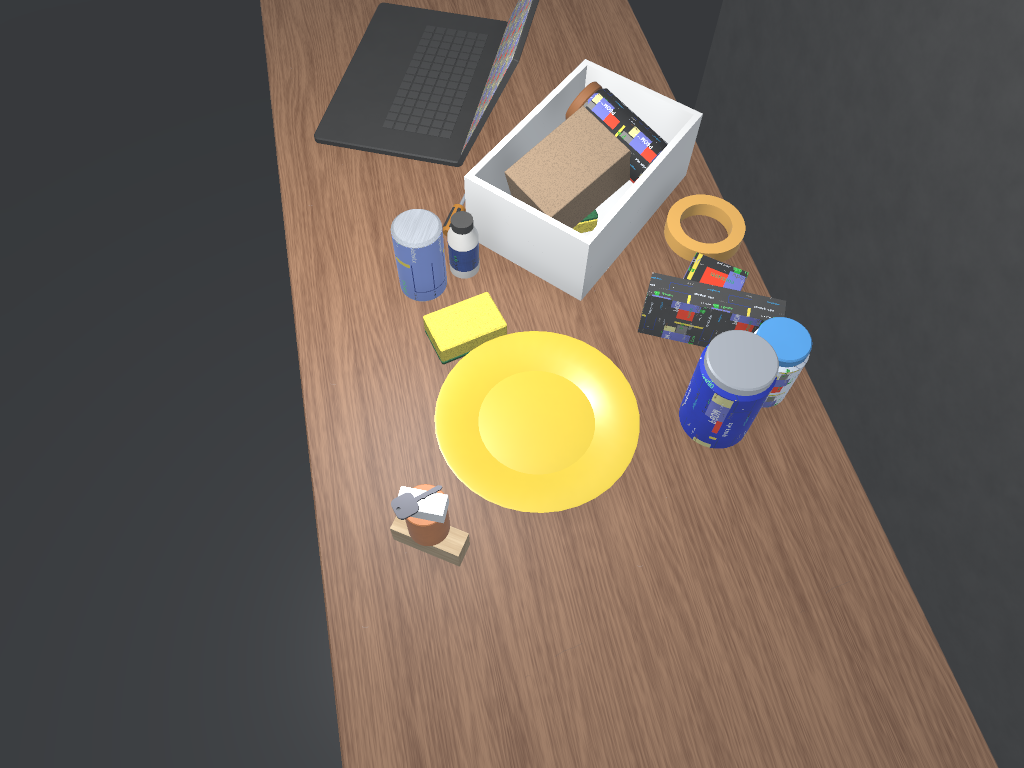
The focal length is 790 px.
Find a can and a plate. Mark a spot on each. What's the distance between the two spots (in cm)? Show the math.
Can: at (419, 254), depth: about 101.2 cm
Plate: at (537, 421), depth: about 100.6 cm
Gap in the image plane: about 26.1 cm
Depth gap = 101.2 - 100.6 = 0.6 cm
Straight-line distance = sqrt(gap in the image plane^2 + depth gap^2) = sqrt(26.1^2 + 0.6^2) = 26.1 cm
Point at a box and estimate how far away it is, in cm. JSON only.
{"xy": [702, 310], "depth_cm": 100.6}
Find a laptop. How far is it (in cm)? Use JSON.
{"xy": [424, 82], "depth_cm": 131.6}
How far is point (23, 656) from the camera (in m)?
1.545
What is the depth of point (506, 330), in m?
1.054
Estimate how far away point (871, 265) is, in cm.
136.5
